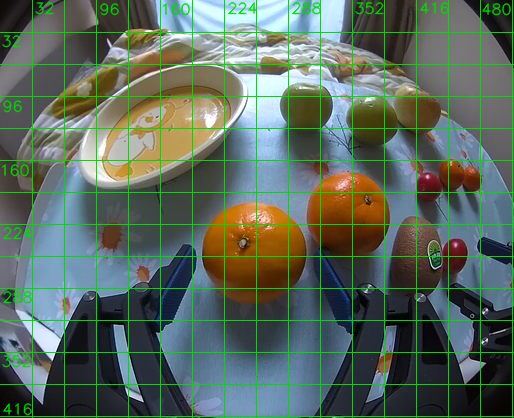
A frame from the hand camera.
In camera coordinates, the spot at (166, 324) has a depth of 6 cm.
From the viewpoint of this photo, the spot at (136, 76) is 57 cm away.
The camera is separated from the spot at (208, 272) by 10 cm.
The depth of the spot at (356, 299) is 7 cm.
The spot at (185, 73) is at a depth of 22 cm.
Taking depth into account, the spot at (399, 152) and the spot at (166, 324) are 25 cm apart.
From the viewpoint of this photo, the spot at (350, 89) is 24 cm away.
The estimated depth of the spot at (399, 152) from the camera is 18 cm.
